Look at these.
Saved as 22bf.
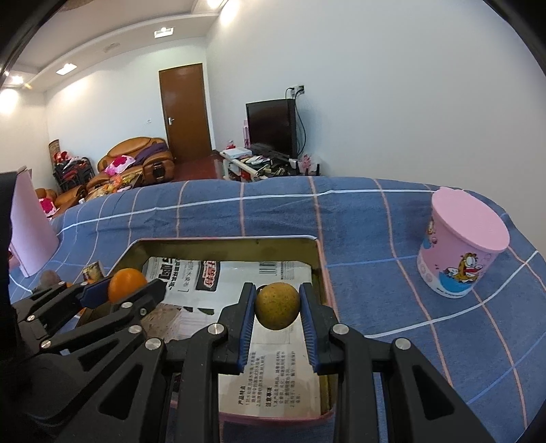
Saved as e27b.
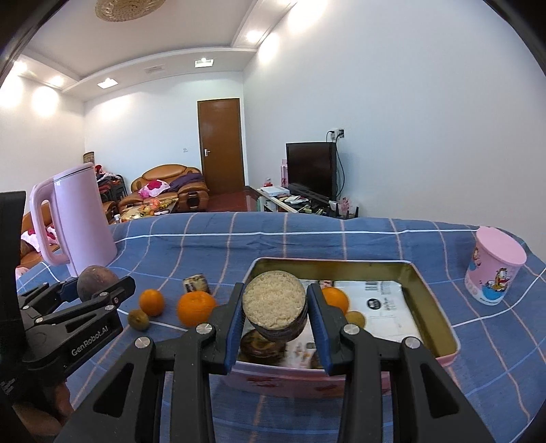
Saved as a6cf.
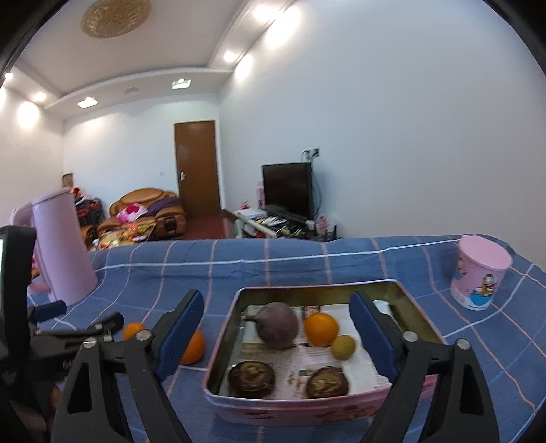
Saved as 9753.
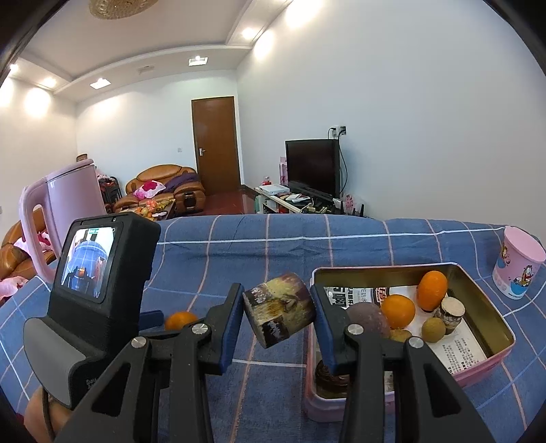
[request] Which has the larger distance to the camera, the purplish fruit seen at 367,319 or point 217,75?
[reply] Point 217,75
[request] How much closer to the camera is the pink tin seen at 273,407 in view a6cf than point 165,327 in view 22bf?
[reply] 2.2 inches
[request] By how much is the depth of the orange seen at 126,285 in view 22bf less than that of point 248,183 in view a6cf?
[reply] 111.2 inches
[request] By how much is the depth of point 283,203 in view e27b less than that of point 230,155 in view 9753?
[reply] 85.5 inches
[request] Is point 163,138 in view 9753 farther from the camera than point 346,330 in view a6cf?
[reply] Yes
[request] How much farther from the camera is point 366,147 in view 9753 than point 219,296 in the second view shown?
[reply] 39.6 inches
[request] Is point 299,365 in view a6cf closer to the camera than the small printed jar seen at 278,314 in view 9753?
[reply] No
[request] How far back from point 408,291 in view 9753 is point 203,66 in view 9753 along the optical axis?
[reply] 107.9 inches
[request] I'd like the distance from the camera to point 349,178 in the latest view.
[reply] 59.3 inches
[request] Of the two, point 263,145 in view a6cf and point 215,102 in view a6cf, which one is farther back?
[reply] Point 215,102 in view a6cf
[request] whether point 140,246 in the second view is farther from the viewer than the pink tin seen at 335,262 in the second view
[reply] Yes
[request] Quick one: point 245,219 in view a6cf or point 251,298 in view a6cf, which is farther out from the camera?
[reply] Point 245,219 in view a6cf
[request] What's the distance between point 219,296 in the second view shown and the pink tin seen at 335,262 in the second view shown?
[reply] 6.1 inches
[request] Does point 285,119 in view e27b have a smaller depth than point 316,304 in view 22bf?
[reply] No
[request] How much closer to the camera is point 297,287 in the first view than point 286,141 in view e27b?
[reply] 85.4 inches
